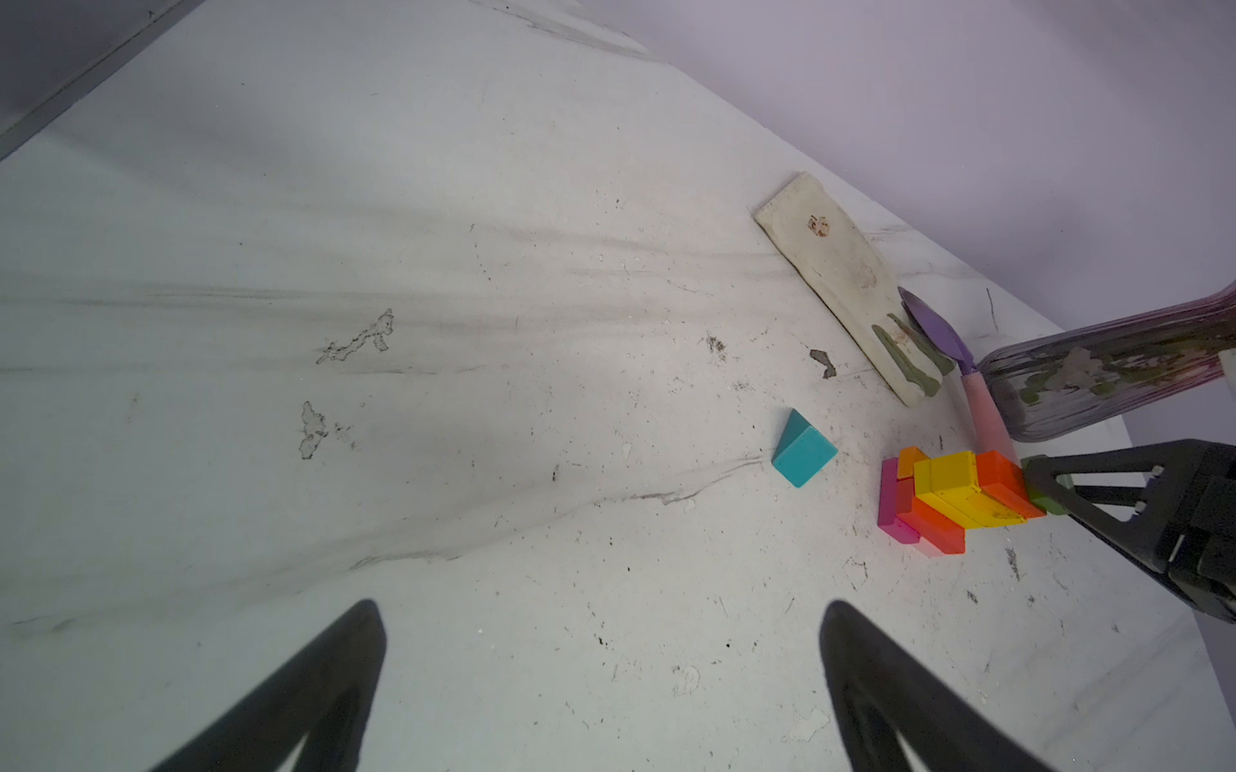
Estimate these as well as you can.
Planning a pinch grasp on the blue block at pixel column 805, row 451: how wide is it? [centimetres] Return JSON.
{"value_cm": 4.0}
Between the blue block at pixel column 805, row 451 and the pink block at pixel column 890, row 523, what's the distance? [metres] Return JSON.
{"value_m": 0.097}
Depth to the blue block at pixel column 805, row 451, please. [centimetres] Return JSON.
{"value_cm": 33.1}
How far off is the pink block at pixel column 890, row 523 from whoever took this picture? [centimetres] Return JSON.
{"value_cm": 34.8}
